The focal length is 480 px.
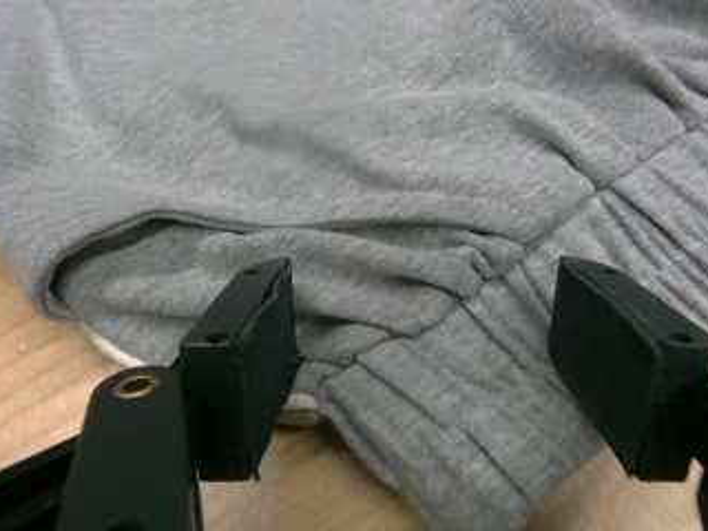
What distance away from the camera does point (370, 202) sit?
0.356ft

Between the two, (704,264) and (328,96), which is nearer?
(704,264)

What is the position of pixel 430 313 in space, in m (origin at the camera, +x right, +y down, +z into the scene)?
(0.015, 0.010, 0.097)

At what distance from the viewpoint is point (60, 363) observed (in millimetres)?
114

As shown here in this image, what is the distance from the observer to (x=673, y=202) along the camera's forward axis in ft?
0.36

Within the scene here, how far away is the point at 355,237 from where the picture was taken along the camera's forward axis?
10.3 cm

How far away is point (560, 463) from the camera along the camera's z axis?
0.271 ft

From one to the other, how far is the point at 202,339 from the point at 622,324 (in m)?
0.06

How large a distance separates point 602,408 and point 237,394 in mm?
57

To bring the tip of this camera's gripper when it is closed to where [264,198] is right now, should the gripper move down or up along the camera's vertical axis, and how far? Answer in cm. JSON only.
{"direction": "up", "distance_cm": 2.4}

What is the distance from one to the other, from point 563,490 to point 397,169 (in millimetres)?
74

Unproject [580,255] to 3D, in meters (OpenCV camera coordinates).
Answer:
(0.049, -0.002, 0.101)

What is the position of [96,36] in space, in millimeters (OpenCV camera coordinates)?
(-81, -72, 155)

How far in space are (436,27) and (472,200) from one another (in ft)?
0.25

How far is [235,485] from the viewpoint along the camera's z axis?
9.7cm

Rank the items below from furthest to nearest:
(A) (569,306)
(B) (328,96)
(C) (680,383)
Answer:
(B) (328,96) > (A) (569,306) > (C) (680,383)

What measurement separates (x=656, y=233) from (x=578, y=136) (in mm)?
33

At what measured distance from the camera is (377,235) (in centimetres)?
10.6

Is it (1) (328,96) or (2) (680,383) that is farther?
(1) (328,96)

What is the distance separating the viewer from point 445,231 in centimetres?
10.4

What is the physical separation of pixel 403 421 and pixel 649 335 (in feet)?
0.14

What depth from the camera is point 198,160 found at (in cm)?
12.9

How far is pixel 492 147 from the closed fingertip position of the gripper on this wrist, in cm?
4.3

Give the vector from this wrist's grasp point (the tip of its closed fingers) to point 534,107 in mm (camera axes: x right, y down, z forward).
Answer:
(33, -50, 12)

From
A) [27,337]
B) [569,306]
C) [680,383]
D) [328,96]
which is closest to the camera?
[680,383]

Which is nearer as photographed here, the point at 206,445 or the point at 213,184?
the point at 206,445

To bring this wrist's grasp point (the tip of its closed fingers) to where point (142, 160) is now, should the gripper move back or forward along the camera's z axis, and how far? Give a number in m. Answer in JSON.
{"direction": "forward", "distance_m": 0.019}
